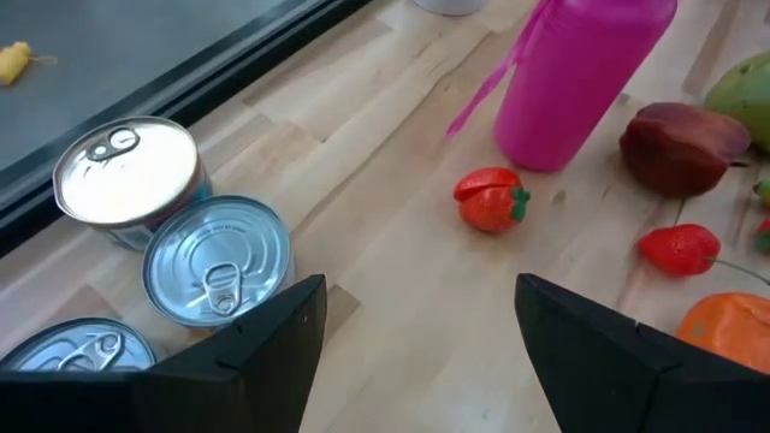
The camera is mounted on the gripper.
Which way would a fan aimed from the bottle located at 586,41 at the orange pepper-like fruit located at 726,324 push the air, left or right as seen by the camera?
right
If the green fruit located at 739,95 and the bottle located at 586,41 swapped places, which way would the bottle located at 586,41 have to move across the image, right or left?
right
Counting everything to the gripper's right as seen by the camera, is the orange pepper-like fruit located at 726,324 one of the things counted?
yes
